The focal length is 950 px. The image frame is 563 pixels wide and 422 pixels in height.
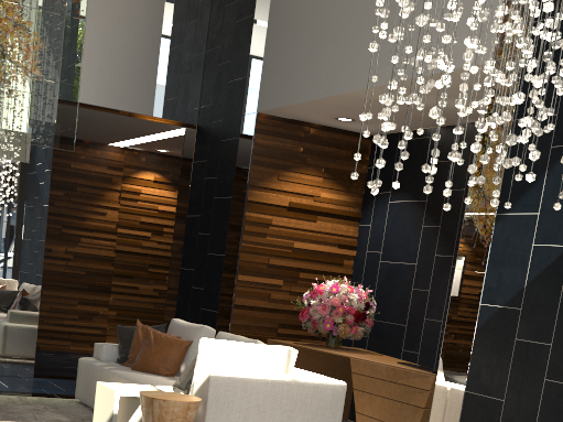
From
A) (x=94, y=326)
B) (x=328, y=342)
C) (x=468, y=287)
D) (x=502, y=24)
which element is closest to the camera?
(x=502, y=24)

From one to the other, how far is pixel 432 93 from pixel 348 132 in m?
2.19

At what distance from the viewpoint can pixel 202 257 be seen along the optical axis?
10042 millimetres

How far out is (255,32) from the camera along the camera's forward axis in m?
9.67

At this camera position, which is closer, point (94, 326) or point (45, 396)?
point (45, 396)

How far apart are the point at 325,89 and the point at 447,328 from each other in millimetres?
2674

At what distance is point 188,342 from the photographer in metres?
7.73

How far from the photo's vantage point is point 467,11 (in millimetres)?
6891

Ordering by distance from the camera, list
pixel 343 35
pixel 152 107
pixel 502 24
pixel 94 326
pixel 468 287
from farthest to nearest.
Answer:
pixel 94 326, pixel 152 107, pixel 343 35, pixel 468 287, pixel 502 24

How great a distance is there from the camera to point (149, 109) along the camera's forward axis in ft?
33.9

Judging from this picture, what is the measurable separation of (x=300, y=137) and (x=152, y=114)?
172 cm

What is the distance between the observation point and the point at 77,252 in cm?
1291

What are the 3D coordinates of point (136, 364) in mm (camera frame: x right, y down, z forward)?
(-1188, 1223, 7745)

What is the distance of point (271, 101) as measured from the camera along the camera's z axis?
9.16 m

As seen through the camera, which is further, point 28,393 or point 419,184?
point 419,184

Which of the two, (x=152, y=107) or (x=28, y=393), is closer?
(x=28, y=393)

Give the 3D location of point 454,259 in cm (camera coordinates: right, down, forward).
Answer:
(149, 43, 856)

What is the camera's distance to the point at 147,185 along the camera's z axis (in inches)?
528

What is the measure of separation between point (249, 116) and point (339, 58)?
1.53 m

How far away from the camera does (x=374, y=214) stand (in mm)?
9747

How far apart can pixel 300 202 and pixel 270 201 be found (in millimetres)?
338

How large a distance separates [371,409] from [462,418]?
5.72ft

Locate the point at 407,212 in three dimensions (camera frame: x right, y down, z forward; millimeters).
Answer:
(1159, 34, 9280)
